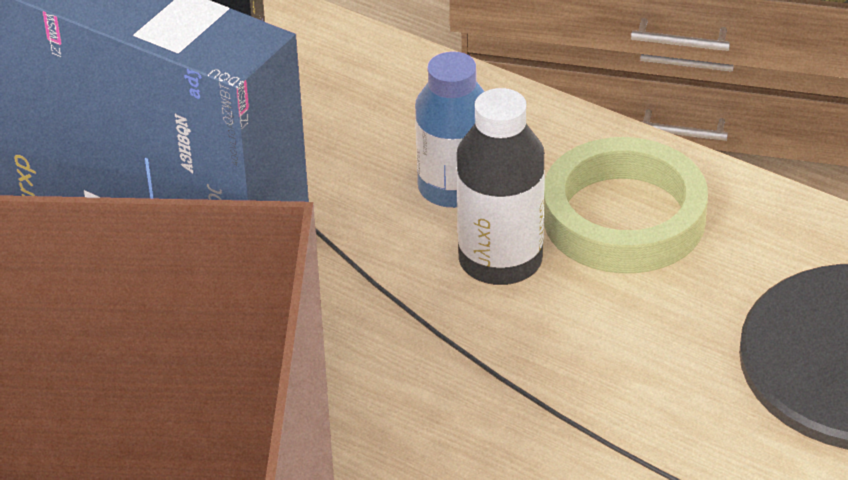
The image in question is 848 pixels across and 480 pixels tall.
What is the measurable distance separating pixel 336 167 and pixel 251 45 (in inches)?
14.68

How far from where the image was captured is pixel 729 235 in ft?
4.644

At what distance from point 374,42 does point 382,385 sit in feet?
1.084

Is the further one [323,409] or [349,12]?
[349,12]

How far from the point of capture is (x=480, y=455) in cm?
128.4

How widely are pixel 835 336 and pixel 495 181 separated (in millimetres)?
220

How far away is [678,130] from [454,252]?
145.5 cm

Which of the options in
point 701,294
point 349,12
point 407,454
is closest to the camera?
point 407,454

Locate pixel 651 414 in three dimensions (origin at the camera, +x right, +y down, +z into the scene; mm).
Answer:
(131, 101, 1304)

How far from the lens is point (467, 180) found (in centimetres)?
134.2

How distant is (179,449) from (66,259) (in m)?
0.148

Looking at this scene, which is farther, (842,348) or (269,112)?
(842,348)

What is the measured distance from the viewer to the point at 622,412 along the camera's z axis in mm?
1306

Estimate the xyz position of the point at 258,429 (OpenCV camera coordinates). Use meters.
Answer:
(-0.090, 0.103, 1.224)

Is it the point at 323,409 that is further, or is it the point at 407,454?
the point at 407,454

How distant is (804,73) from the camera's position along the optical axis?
2.766 meters

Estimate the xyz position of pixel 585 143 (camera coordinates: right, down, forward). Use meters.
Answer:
(0.104, -0.062, 1.447)

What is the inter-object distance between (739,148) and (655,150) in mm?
1450

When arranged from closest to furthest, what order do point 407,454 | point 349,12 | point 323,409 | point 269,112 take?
point 269,112, point 323,409, point 407,454, point 349,12

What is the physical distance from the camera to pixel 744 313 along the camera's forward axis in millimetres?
1364

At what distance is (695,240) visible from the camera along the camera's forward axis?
4.604 ft

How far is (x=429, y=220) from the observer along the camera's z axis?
143.2cm

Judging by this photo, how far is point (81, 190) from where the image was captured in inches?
47.45
